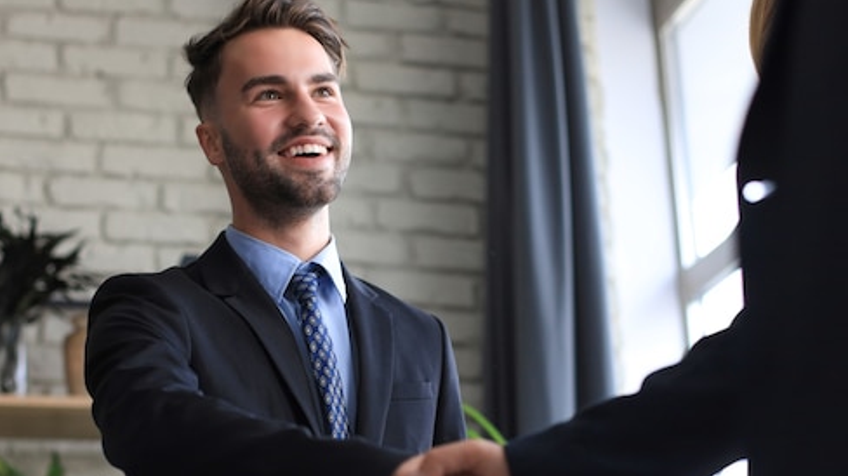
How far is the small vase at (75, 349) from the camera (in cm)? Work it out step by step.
Edge pixels: (76, 313), (76, 396)
True size: about 19.3 cm
Size in pixels = 396 - 313 = 83 px
Focal length: about 1560 px
Distance = focal length * true size / size in pixels = 1560 * 19.3 / 83 = 362.7 cm
